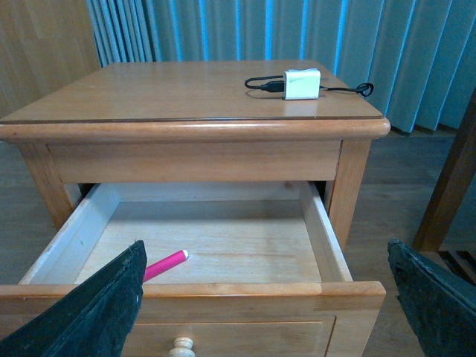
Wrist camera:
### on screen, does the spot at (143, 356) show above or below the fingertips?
Below

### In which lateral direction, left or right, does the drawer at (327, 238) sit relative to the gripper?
Right

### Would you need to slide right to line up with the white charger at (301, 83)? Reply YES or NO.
YES

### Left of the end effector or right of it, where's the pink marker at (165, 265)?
Left

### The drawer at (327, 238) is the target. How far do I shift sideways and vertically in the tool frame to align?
Right by 10.2 centimeters, down by 17.4 centimeters

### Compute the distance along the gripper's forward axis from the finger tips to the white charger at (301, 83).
34.1 centimeters

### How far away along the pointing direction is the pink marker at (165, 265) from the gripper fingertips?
21.6 centimeters

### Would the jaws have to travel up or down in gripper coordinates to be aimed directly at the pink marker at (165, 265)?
Down

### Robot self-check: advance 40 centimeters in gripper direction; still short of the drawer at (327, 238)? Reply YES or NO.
NO

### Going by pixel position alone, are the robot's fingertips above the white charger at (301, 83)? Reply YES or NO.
NO

